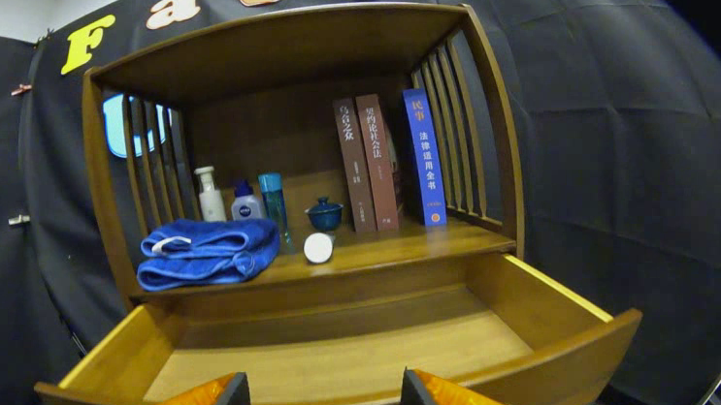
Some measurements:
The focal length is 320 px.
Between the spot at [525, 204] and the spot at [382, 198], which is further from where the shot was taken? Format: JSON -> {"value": "spot at [525, 204]"}
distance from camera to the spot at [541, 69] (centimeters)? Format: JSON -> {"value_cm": 80.0}
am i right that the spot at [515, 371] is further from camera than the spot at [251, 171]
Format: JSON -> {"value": false}
